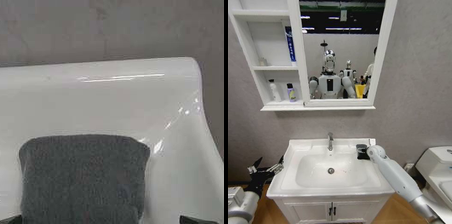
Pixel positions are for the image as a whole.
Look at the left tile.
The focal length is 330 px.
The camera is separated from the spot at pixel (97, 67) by 277mm.
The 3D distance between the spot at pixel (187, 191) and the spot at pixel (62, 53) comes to 150mm.
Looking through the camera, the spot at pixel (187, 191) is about 253mm away.
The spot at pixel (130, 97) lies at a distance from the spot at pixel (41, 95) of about 73mm.
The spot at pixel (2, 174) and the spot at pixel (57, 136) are 58mm apart.
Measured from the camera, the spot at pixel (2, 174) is 278mm away.
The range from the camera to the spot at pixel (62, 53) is 281mm.
